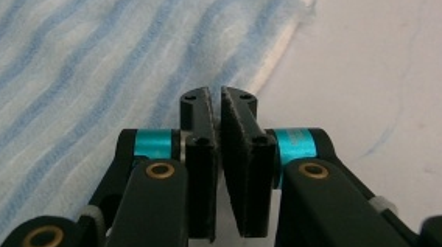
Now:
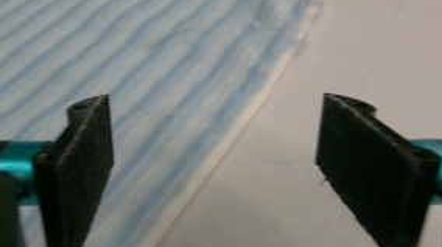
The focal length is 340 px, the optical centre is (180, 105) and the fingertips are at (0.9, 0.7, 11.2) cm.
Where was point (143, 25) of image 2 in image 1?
out of view
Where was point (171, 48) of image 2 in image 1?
[129, 18]
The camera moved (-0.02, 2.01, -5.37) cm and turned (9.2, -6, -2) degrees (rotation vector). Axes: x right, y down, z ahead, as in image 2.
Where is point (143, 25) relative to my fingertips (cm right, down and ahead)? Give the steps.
Match in image 1: out of view, so can't triangulate
Depth ~ 21.6 cm
Right of the camera = (x - centre x) * depth / focal length = (143 - 180) * 21.6 / 340 = -2.4 cm
Down from the camera = (y - centre y) * depth / focal length = (25 - 105) * 21.6 / 340 = -5.1 cm
From the fingertips = (right, down, depth) - fingertips = (-2.4, -5.1, 21.6) - (0.9, 0.7, 11.2) = (-3.3, -5.8, 10.4) cm
Is that point where the fingertips would close? no
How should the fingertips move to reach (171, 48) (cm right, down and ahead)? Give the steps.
Match in image 1: (129, 18)
Lens distortion: small
Corrected for the turn = (129, 18) rotated by (-9.2, 6, 2) degrees = (168, 74)
Disparity in y = 74 - 48 = 26 px
Pixels from centre = 74 - 105 = -31 px
Depth = (focal length * move down - pixels from centre * move ahead) / disparity = (340 * 2.01 - (-31) * (-5.37)) / 26 = (683.4 - 166.47) / 26 = 516.93 / 26 = 19.9 cm
Right of the camera = (x - centre x) * depth / focal length = (171 - 180) * 19.9 / 340 = -0.5 cm
Down from the camera = (y - centre y) * depth / focal length = (48 - 105) * 19.9 / 340 = -3.3 cm
From the fingertips = (right, down, depth) - fingertips = (-0.5, -3.3, 19.9) - (0.9, 0.7, 11.2) = (-1.4, -4.0, 8.7) cm
Is that point where the fingertips would close? no
